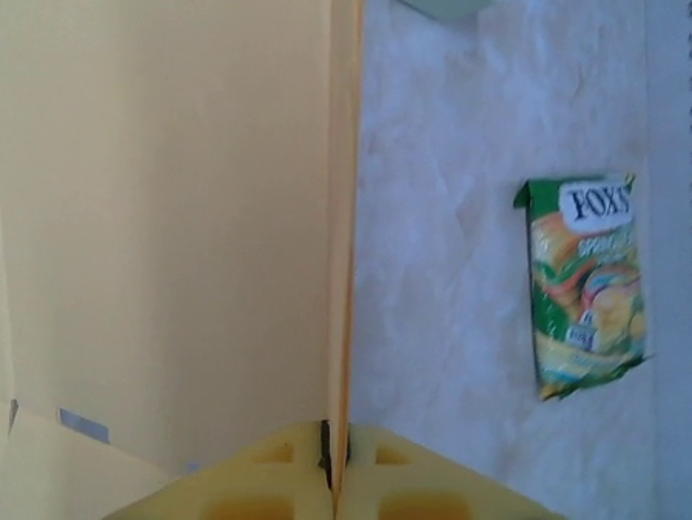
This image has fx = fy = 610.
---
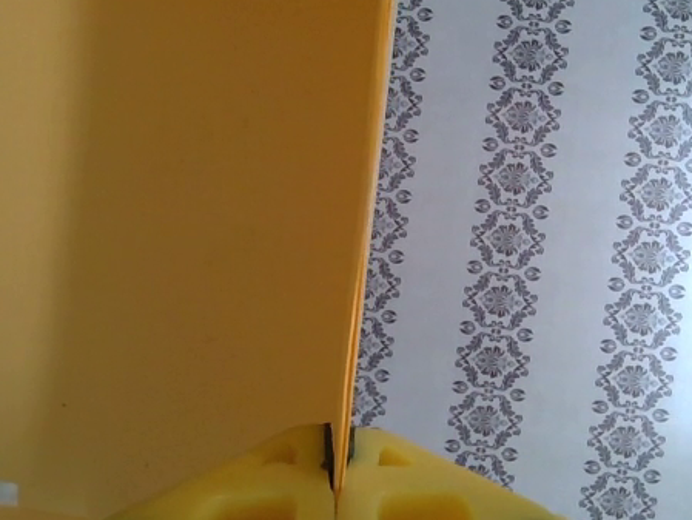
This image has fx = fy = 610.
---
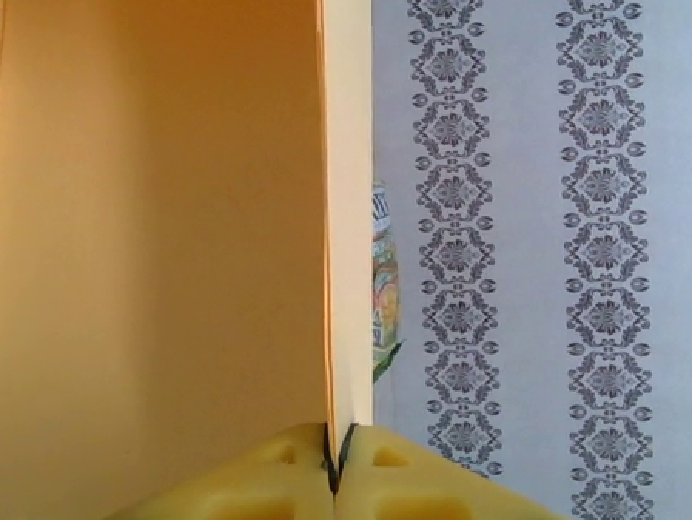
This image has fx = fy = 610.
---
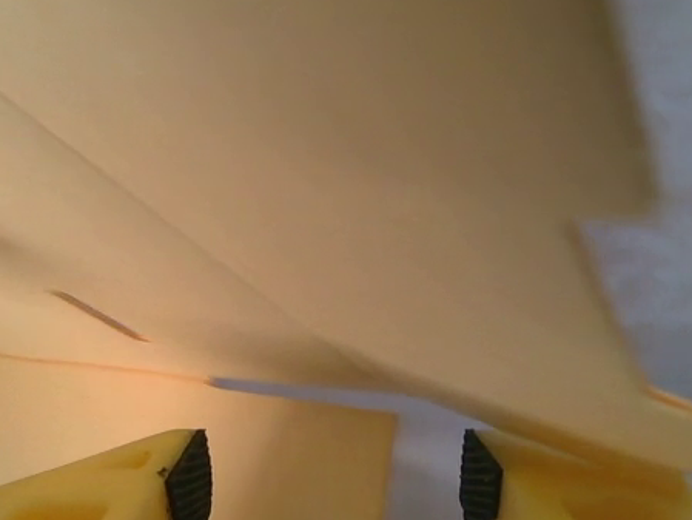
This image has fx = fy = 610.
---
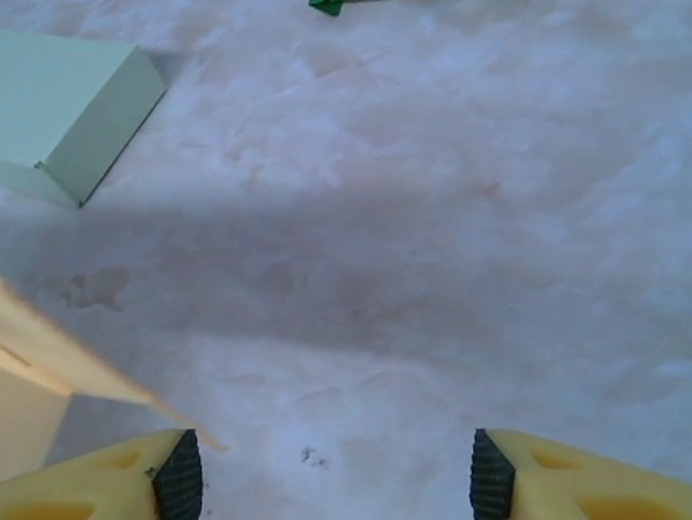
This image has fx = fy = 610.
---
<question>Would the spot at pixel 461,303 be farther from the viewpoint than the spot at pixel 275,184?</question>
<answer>no</answer>
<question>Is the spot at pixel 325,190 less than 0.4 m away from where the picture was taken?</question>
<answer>yes</answer>
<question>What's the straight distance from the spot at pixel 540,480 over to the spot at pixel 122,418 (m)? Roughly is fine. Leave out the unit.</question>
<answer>0.26</answer>
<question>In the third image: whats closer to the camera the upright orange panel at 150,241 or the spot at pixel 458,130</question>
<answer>upright orange panel at 150,241</answer>
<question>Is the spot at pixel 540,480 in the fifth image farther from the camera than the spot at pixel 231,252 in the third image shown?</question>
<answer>no</answer>
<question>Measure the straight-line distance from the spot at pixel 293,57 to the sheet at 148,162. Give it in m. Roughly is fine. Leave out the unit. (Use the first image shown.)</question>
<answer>0.05</answer>
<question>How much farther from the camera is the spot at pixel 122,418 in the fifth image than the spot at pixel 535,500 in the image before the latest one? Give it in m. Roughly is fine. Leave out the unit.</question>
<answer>0.22</answer>
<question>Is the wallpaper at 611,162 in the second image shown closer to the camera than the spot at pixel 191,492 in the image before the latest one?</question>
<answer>no</answer>
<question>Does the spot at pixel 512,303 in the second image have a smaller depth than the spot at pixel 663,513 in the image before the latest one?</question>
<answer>no</answer>
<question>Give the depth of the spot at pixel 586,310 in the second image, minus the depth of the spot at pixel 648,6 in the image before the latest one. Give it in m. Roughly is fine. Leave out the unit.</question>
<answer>0.42</answer>
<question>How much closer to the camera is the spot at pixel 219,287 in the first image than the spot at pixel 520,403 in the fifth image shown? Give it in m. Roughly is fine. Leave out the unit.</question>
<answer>0.11</answer>
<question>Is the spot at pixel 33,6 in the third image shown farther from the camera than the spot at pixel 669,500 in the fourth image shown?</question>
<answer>yes</answer>
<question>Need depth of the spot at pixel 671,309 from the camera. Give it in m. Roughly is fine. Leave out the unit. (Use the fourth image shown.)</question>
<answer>0.15</answer>
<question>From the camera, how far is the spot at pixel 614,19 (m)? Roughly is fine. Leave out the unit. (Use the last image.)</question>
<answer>0.34</answer>
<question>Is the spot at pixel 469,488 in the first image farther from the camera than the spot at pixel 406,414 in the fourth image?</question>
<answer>no</answer>
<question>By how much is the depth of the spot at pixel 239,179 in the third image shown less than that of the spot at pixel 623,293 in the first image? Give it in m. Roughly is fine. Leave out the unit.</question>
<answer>0.29</answer>
